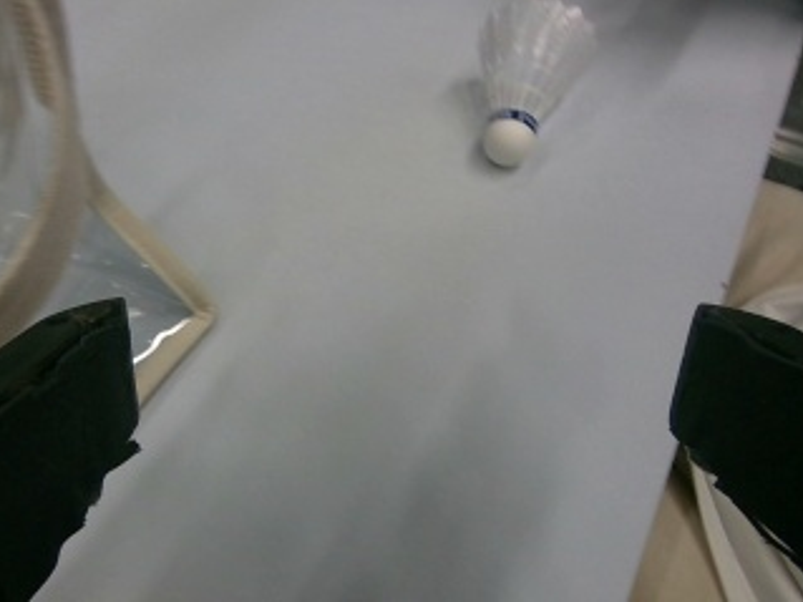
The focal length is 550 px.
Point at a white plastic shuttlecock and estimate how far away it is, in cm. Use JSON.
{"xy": [534, 36], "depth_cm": 28.1}
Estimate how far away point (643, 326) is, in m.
0.239
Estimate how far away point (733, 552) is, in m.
0.233
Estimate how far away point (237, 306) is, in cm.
25.1
